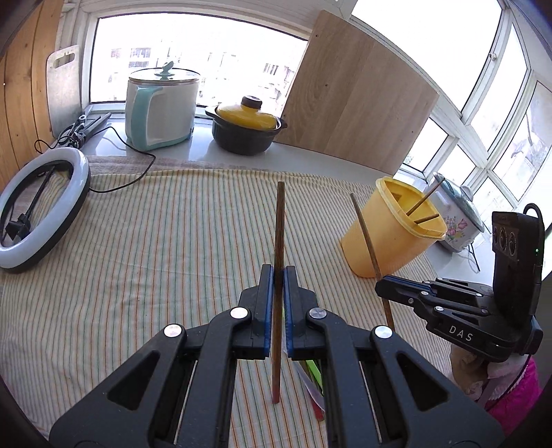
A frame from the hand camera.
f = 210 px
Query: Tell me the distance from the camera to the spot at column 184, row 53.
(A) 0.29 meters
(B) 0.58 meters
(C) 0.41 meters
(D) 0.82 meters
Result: C
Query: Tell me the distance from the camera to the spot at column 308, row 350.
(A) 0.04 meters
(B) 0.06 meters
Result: B
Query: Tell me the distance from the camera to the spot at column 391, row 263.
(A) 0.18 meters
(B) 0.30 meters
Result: B
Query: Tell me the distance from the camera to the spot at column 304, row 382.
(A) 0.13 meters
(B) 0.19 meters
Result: B
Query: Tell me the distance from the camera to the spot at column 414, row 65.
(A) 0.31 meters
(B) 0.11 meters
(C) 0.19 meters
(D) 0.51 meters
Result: D
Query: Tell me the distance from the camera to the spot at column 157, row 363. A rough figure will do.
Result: 0.05 meters
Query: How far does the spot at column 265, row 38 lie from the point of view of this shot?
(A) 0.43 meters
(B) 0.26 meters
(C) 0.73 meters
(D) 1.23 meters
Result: A
